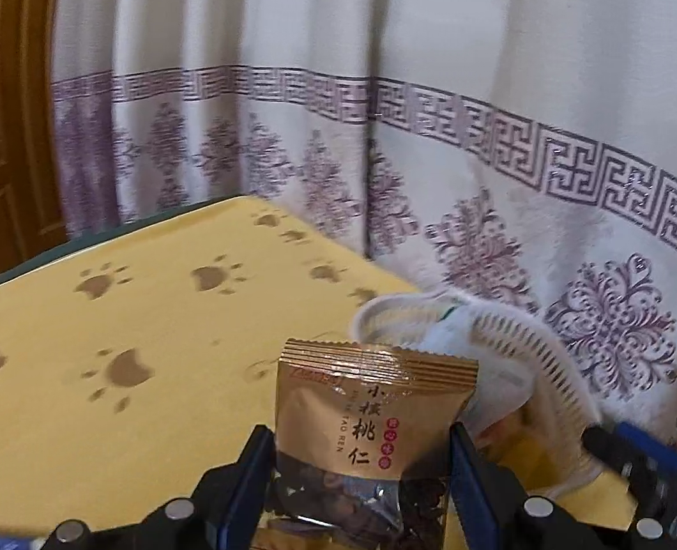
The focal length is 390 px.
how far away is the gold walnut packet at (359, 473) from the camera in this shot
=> 10.2 centimeters
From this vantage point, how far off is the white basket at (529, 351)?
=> 28.7 centimeters
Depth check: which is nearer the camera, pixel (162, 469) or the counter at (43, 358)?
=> pixel (162, 469)
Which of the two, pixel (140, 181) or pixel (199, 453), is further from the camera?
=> pixel (140, 181)
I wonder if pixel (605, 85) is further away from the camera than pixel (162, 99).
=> no
